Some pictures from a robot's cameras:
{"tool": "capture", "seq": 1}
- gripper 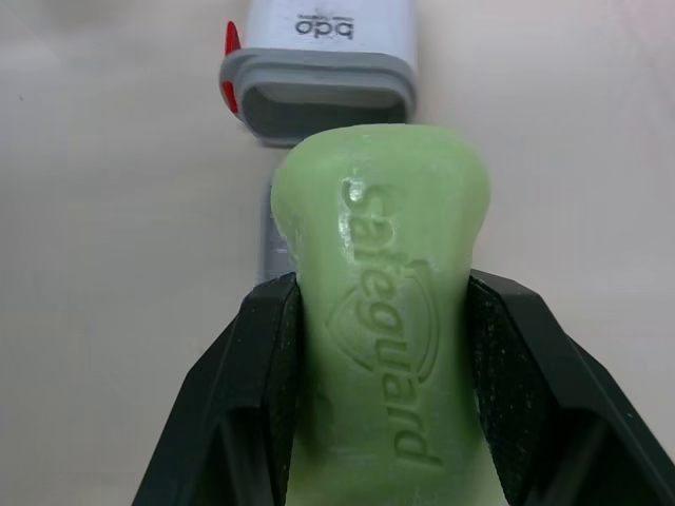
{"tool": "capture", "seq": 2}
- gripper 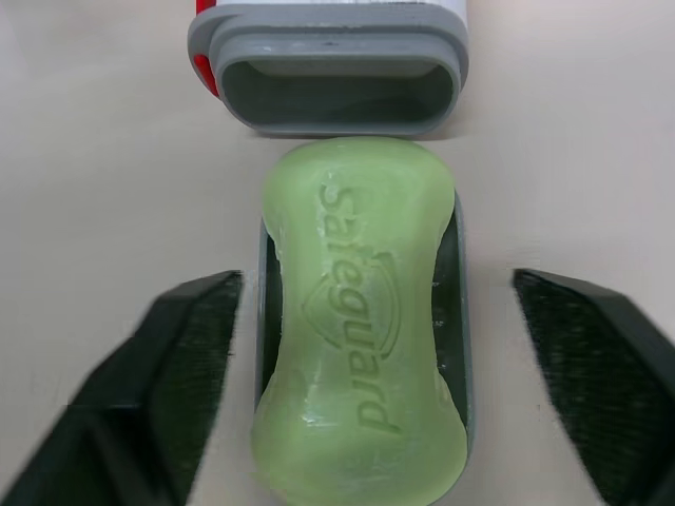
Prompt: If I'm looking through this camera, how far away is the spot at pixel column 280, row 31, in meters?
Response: approximately 0.090 m

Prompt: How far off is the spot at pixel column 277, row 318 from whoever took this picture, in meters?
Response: approximately 0.108 m

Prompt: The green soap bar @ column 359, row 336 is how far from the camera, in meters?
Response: approximately 0.083 m

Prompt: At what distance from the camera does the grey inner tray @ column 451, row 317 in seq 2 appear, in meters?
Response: approximately 0.104 m

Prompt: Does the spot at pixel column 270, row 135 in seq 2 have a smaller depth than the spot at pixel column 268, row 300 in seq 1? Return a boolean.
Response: false

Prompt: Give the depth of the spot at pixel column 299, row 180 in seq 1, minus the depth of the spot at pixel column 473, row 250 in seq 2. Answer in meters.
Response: -0.021 m

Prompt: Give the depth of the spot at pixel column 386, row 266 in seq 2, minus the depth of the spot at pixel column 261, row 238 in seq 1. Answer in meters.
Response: -0.065 m

